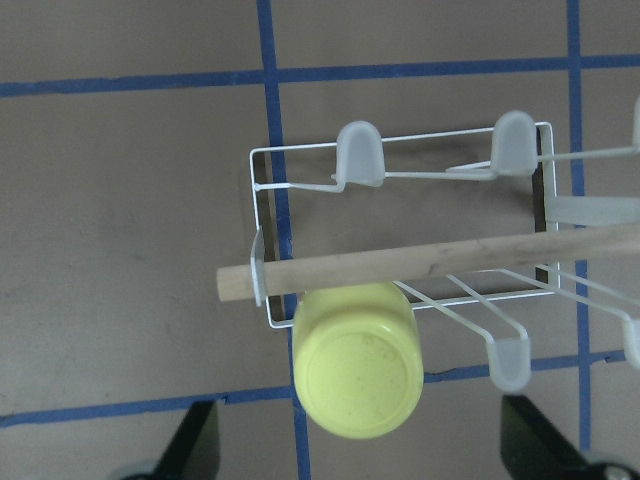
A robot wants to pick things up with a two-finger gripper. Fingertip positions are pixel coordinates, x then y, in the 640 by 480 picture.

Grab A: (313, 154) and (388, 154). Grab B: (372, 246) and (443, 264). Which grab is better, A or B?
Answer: A

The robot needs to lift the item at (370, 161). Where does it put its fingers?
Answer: [[304, 162], [395, 157]]

